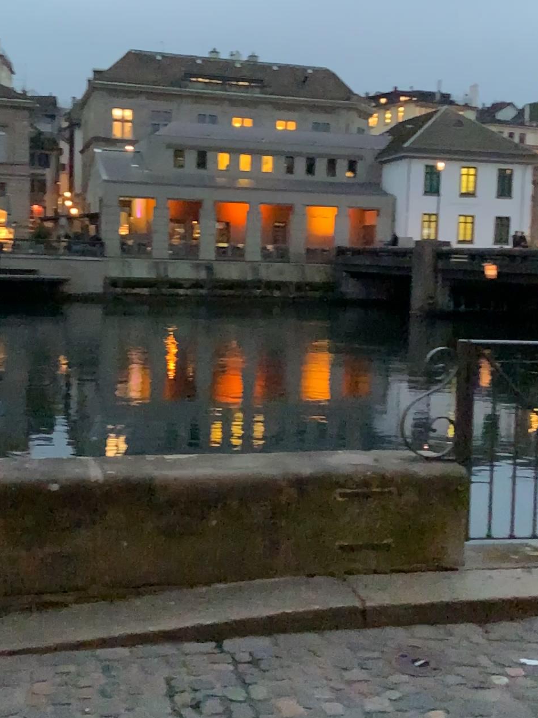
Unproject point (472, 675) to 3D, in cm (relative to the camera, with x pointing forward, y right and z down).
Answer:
(327, 71, 111)

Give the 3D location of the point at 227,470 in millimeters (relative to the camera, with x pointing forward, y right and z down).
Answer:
(4047, -183, 492)

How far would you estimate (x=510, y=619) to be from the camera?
12.5 ft

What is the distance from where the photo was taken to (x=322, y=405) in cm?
426

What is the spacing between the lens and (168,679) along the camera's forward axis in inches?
126

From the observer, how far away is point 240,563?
396 cm

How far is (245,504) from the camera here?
3976mm

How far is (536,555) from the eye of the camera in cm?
433

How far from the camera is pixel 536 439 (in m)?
4.40

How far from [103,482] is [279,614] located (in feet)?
3.00

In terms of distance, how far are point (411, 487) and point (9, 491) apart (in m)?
1.79

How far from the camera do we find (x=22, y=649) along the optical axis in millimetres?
3405

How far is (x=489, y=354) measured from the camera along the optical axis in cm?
437

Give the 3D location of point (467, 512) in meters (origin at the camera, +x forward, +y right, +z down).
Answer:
(4.33, 0.93, 0.72)
